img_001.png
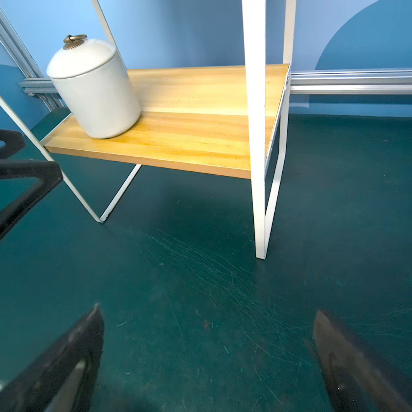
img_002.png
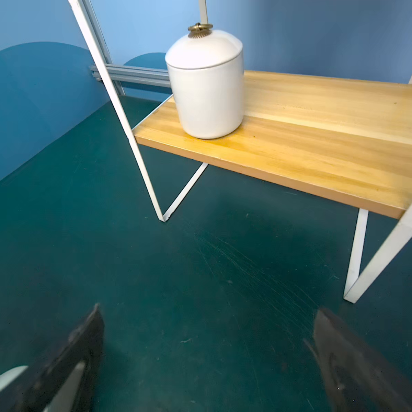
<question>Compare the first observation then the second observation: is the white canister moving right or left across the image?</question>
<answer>right</answer>
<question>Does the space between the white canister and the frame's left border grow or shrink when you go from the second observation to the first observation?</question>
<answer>shrink</answer>
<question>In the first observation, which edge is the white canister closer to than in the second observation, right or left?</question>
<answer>left</answer>
